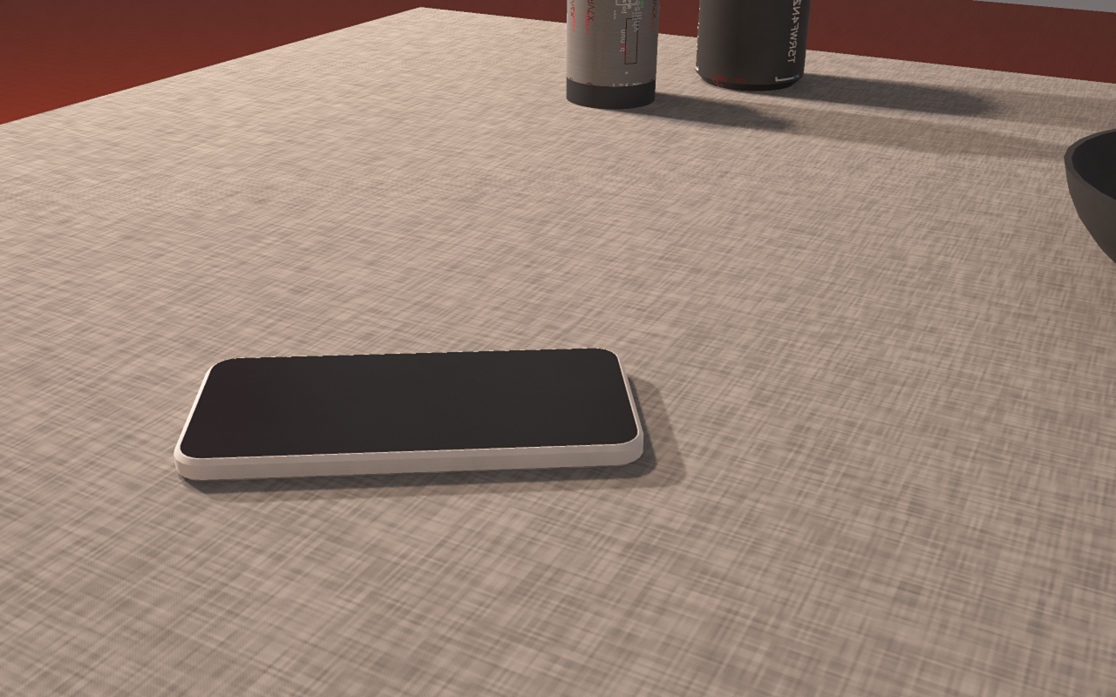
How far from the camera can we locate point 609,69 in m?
0.739

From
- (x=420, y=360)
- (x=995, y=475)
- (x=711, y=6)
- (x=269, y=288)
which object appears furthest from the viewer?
(x=711, y=6)

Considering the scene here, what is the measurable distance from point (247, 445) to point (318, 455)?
2.4 cm

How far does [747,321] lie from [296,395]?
0.182 m

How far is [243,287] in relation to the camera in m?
0.487

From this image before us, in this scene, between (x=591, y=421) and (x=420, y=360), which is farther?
(x=420, y=360)

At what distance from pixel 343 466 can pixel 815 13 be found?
14.922 ft

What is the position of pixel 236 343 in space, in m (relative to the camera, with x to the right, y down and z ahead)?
(-0.122, -0.002, 0.439)

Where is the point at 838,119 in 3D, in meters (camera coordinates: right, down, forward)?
(0.178, -0.146, 0.733)

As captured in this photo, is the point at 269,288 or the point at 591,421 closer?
the point at 591,421

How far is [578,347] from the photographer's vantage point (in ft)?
1.439

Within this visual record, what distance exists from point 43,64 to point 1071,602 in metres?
3.912

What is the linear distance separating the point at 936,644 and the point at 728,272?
9.55 inches

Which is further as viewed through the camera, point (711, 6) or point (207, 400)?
point (711, 6)

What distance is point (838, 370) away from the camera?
0.423 metres

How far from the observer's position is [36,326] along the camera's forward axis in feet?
1.479

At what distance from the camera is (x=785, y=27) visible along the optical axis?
0.776 metres

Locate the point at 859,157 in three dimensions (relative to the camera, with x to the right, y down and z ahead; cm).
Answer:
(17.3, -11.0, 66.1)

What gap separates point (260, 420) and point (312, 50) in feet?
1.963

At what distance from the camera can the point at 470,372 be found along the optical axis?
40.2cm

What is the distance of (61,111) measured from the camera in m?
0.735

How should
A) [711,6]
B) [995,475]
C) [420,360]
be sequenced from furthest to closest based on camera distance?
[711,6] → [420,360] → [995,475]

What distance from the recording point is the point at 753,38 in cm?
77.6
